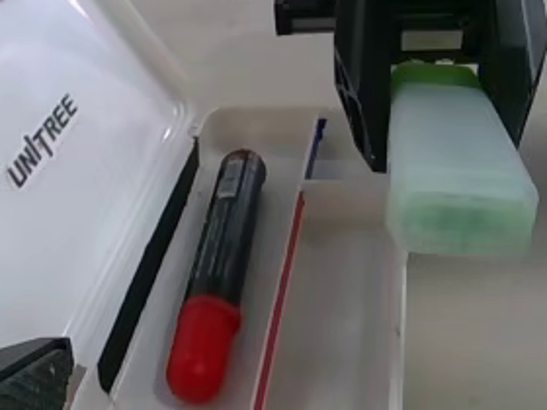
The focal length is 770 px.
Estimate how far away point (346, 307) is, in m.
0.236
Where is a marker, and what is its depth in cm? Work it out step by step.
Pixel: (210, 317)
Endpoints: (193, 269), (244, 283)
Apparent size = √((244 − 193)² + (283 − 269)²) = 53 px
True size ≈ 1.6 cm
Depth = focal length × true size ÷ apparent size = 770 × 1.6 ÷ 53 = 23.2 cm
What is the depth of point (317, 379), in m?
0.215
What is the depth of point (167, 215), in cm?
26.6
